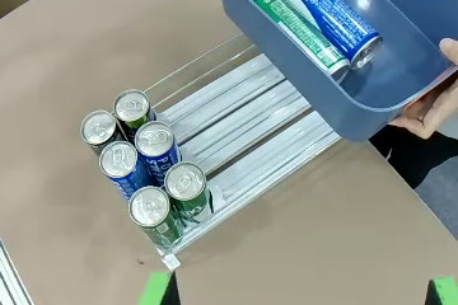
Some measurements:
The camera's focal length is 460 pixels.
the green can at x=186, y=182 width, estimated:
5 centimeters
distance from camera to the blue can at x=124, y=167:
56 centimeters
the green can at x=186, y=182 depth value:
56 centimeters
